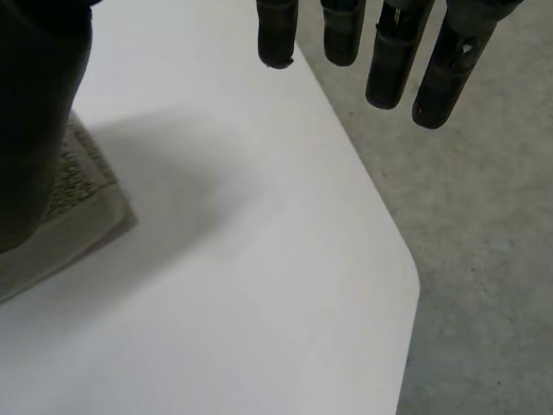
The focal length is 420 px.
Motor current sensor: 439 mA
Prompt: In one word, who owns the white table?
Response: Unknown

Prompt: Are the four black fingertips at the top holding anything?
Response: No, those four fingertips don't appear to be holding anything.

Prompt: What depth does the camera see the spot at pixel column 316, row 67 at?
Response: About 56.2cm.

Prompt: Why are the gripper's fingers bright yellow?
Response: They're black, not yellow.

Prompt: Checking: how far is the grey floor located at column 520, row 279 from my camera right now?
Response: Estimated at 56.1cm.

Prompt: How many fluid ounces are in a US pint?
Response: There are 16 US fluid ounces in a US pint.

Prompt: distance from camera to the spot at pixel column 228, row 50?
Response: Roughly 39.9cm from the viewpoint.

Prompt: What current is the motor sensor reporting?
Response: 439 mA

